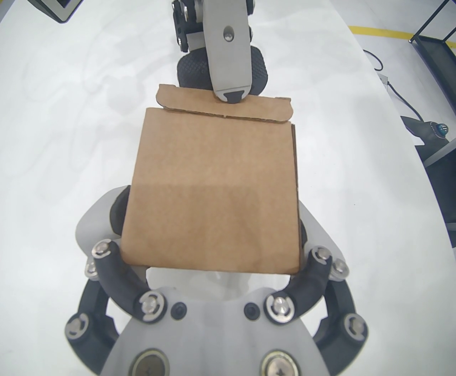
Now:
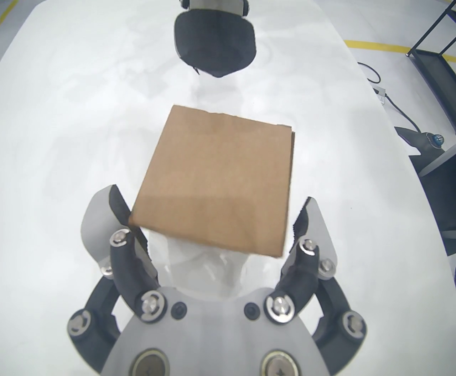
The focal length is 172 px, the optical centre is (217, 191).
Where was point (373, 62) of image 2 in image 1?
[375, 49]
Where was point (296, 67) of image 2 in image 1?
[297, 54]
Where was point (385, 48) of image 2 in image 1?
[388, 34]
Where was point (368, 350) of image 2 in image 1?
[369, 349]
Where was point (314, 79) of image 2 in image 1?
[316, 67]
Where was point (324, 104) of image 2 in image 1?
[327, 93]
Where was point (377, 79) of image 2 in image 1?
[379, 67]
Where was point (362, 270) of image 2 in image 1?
[365, 268]
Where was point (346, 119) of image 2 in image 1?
[349, 109]
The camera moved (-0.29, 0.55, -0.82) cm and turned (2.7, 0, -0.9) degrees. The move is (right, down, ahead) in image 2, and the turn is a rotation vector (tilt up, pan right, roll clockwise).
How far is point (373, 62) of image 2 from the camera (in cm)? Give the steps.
Same point in image 1: (375, 49)
Lens distortion: too large to triangulate
Depth by eye: about 116.5 cm
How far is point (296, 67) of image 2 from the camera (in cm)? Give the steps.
Same point in image 1: (297, 54)
Lens distortion: too large to triangulate
Depth by eye: about 25.6 cm
